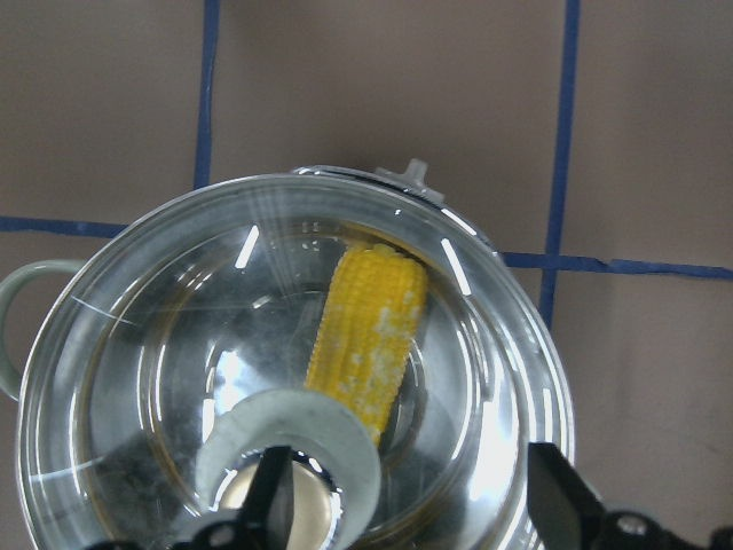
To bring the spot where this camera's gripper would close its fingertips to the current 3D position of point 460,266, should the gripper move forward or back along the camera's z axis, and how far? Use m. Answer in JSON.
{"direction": "forward", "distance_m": 0.081}

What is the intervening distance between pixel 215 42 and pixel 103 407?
23.7 cm

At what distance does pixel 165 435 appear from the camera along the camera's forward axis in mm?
298

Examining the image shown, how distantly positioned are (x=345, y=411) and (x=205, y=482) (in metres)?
0.06

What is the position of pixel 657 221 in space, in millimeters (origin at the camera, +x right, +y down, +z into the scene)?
(194, -34, 360)

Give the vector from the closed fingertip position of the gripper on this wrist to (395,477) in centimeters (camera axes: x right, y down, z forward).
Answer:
(0.3, 6.7, 16.6)

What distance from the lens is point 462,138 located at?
1.164ft

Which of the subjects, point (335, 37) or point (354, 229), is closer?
point (354, 229)

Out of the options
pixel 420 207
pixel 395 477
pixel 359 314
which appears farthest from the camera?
pixel 395 477

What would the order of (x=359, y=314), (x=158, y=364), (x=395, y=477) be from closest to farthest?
(x=359, y=314)
(x=158, y=364)
(x=395, y=477)

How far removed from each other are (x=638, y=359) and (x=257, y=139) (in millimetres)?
302

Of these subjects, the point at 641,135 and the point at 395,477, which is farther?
the point at 641,135

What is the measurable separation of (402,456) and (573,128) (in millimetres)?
242

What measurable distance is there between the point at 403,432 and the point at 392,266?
11.7 centimetres

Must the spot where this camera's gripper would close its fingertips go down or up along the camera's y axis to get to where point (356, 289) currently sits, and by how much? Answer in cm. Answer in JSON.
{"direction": "up", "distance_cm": 5.1}

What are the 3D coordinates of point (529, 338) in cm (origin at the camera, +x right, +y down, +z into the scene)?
(7.0, 3.0, 23.9)

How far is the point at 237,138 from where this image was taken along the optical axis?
35.4 centimetres

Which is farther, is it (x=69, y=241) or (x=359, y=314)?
(x=69, y=241)

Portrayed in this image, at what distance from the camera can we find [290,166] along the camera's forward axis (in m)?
0.35

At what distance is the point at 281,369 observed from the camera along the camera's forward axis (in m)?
0.33

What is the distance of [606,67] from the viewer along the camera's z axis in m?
0.35

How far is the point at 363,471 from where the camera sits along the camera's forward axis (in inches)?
7.76

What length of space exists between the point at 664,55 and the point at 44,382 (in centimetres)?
40.8

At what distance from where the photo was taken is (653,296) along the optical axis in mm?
364

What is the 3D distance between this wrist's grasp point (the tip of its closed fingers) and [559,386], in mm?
105

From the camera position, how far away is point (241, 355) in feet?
1.07

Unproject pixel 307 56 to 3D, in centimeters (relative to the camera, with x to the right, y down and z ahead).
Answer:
(-4.4, -14.2, 35.0)
